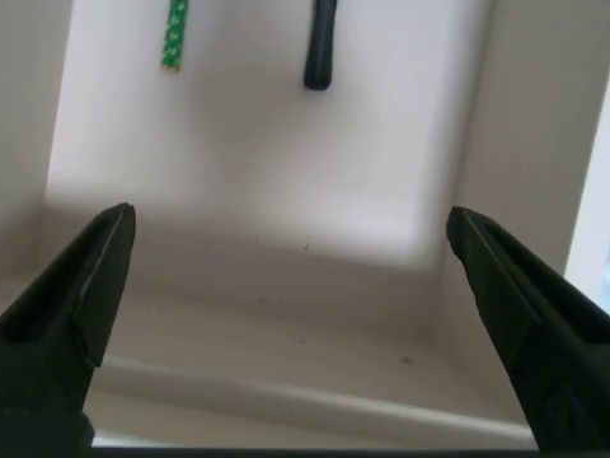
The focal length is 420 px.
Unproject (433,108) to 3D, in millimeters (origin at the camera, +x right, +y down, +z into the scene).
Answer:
(105, -99, 353)

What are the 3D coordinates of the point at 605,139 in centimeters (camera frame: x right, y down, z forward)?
(14.3, -4.3, 21.3)

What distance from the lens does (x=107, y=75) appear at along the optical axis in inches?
12.49

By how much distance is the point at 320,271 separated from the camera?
1.157 feet

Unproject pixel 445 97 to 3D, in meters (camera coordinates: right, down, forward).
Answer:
(0.114, -0.108, 0.353)

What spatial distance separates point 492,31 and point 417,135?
92mm

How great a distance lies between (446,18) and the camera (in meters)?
0.35

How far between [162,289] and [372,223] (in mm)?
185

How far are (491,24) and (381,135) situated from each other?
11.3 cm

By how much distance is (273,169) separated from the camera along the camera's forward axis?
34.2 centimetres

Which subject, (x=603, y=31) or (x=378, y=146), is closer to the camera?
(x=603, y=31)

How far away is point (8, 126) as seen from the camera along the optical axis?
26.1cm

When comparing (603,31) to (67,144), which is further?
(67,144)

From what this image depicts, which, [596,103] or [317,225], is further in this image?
[317,225]

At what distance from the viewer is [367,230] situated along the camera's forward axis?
353mm

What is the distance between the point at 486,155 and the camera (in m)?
0.31

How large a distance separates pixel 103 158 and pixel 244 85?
12.9 cm

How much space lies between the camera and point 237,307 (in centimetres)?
34.6

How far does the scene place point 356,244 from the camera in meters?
0.35

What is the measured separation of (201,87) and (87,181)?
0.398 ft

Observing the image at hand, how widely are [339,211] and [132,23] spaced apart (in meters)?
0.22
